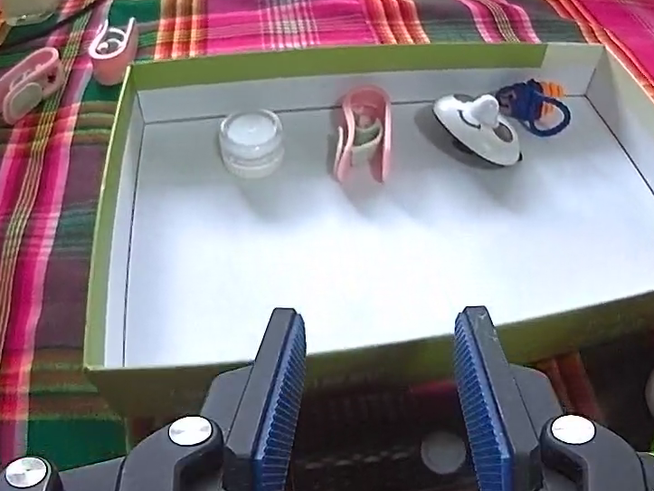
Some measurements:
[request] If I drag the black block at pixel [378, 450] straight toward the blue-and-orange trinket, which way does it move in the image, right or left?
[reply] Right.
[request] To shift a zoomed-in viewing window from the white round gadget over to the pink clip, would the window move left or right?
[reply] Left.
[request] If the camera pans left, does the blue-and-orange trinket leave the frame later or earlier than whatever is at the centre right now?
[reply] Earlier.
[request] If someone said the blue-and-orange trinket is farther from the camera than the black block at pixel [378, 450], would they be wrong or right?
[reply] Right.
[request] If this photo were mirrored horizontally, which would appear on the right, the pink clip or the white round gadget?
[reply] The pink clip.
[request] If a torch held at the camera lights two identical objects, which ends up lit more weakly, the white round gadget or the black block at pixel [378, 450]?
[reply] The white round gadget.
